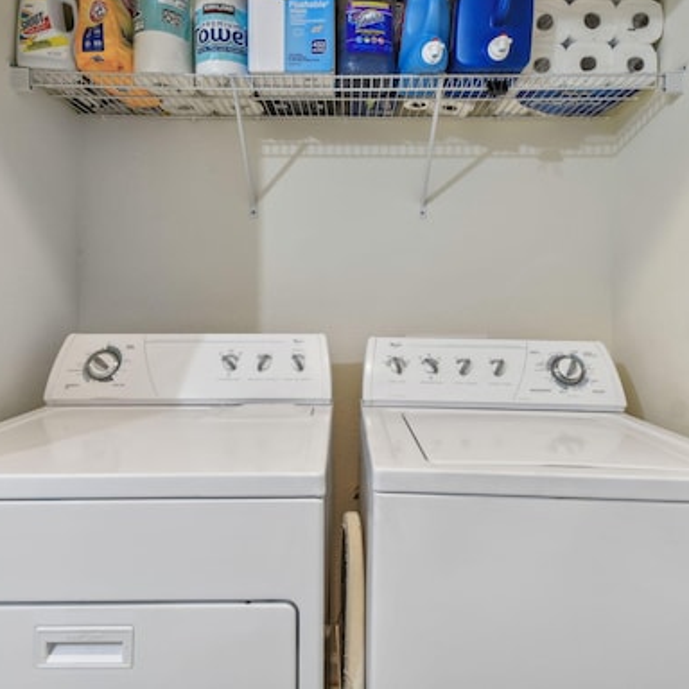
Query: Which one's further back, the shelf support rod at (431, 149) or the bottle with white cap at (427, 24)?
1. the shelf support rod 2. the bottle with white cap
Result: 1
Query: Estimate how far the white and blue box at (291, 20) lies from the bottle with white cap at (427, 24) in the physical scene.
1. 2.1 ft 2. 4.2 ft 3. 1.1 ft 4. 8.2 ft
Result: 3
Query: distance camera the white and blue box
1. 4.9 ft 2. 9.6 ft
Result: 1
